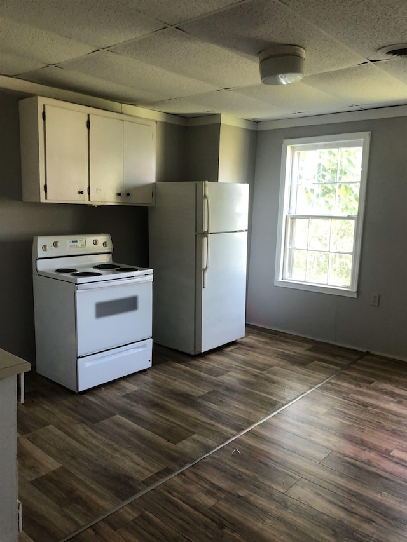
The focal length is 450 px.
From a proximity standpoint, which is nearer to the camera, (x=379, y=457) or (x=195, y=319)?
(x=379, y=457)

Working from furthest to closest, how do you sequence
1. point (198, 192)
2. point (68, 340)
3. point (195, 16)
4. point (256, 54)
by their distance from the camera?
point (198, 192) → point (68, 340) → point (256, 54) → point (195, 16)

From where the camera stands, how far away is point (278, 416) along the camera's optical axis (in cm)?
296

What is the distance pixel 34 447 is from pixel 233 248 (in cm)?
240

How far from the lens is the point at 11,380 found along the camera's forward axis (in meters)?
1.52

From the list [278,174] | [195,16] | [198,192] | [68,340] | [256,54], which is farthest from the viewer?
[278,174]

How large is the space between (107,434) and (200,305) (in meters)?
1.55

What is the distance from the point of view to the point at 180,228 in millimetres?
3990

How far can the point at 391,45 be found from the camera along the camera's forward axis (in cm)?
234

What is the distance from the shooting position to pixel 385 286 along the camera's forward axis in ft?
13.5

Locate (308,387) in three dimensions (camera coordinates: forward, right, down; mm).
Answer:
(3447, 814, 900)

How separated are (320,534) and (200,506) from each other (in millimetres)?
539

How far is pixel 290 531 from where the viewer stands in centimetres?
193

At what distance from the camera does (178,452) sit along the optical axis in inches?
99.0

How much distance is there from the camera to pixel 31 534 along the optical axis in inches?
74.0

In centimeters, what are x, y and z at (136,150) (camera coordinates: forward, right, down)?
(390, -59, -105)

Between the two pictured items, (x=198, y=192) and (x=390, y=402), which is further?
(x=198, y=192)

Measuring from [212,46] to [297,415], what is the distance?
91.8 inches

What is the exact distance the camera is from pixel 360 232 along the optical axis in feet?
13.8

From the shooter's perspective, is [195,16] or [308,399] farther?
[308,399]

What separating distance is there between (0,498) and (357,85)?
3.23 m

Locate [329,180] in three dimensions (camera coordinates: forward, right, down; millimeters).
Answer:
(4430, 1249, -904)

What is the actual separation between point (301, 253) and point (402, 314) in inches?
46.7
